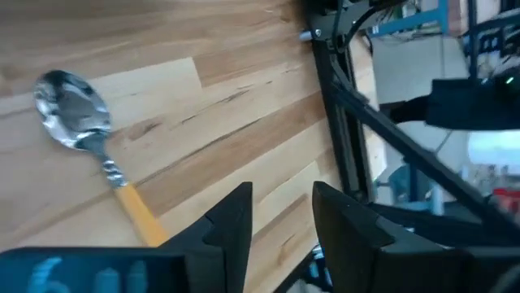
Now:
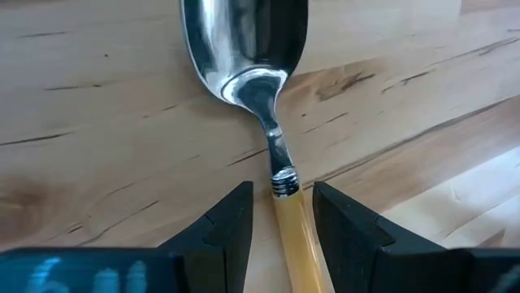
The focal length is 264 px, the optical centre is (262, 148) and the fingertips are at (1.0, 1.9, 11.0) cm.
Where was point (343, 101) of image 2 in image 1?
[147, 138]
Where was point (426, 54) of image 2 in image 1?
[190, 107]
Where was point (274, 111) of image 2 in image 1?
[104, 150]
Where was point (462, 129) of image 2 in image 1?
[235, 139]
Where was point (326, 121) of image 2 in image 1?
[139, 149]
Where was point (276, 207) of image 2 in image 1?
[119, 195]
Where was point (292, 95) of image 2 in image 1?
[114, 141]
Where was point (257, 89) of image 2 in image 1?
[91, 141]
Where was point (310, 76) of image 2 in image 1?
[122, 130]
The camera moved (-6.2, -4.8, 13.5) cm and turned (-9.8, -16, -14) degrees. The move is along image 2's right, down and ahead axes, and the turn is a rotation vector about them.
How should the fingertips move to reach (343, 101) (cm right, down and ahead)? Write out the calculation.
Same point in image 1: (147, 138)
Lens distortion: small
With the camera's turn undone = (147, 138) rotated by (9.8, 16, 14) degrees = (235, 77)
Parallax in x = 235 - 343 = -108 px
Pixels from centre = 235 - 262 = -27 px
Depth = (focal length · move right - pixels from centre · move ahead) / parallax = (264 · (-6.2) - (-27) · 13.5) / (-108) = (-1636.8 - (-364.5)) / (-108) = -1272.3 / (-108) = 11.8 cm
Right of the camera = (x - centre x) · depth / focal length = (343 - 262) · 11.8 / 264 = 3.6 cm
Down from the camera = (y - centre y) · depth / focal length = (101 - 148) · 11.8 / 264 = -2.1 cm
Offset = (right, down, depth) - fingertips = (3.6, -2.1, 11.8) - (1.0, 1.9, 11.0) = (2.6, -4.0, 0.8) cm
Between the fingers? no
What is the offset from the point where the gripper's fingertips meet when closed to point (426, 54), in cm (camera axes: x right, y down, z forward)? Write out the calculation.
Same point in image 1: (190, 107)
Lens distortion: small
With the camera's turn undone = (190, 107) rotated by (9.8, 16, 14) degrees = (281, 54)
Parallax in x = 281 - 426 = -145 px
Pixels from centre = 281 - 262 = 19 px
Depth = (focal length · move right - pixels from centre · move ahead) / parallax = (264 · (-6.2) - 19 · 13.5) / (-145) = (-1636.8 - 256.5) / (-145) = -1893.3 / (-145) = 13.1 cm
Right of the camera ≈ 8.3 cm
Down from the camera ≈ -4.8 cm
Offset = (right, down, depth) - fingertips = (8.3, -4.8, 13.1) - (1.0, 1.9, 11.0) = (7.3, -6.7, 2.1) cm
Between the fingers? no
